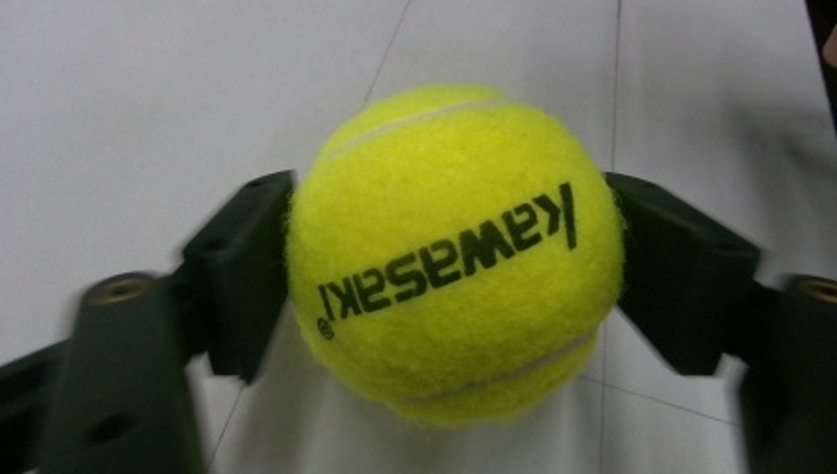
Seen from the camera, the tennis ball lies at a depth of 5.6 cm.
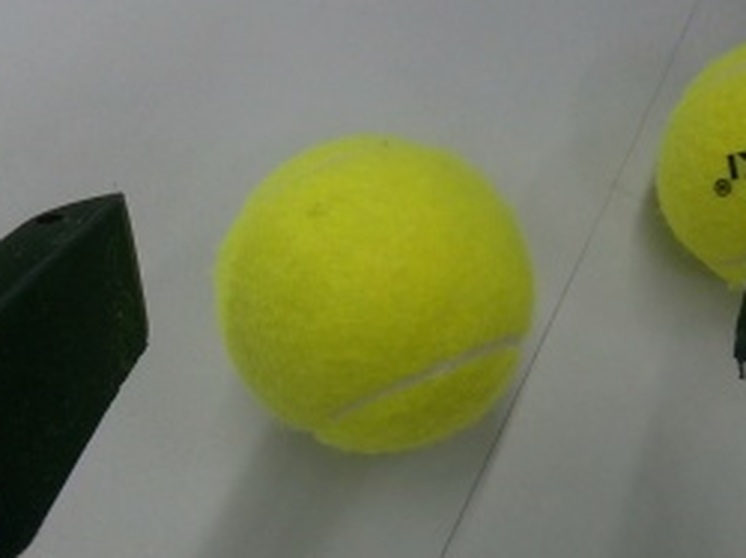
Seen from the camera, the tennis ball @ [374, 267] lies at a depth of 11.0 cm.
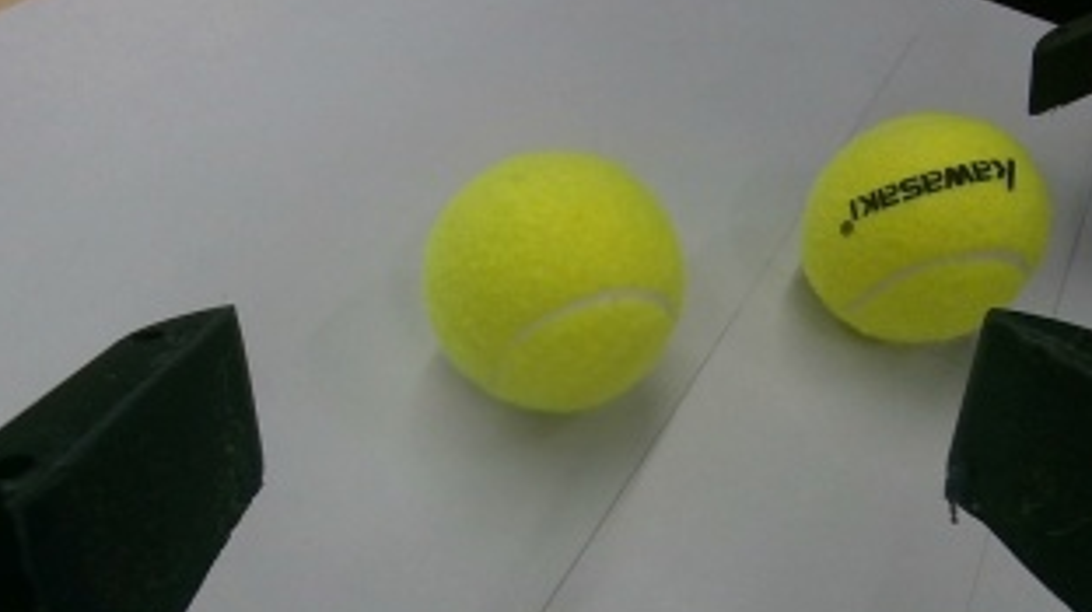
Seen from the camera, the tennis ball @ [554, 274] lies at a depth of 16.8 cm.
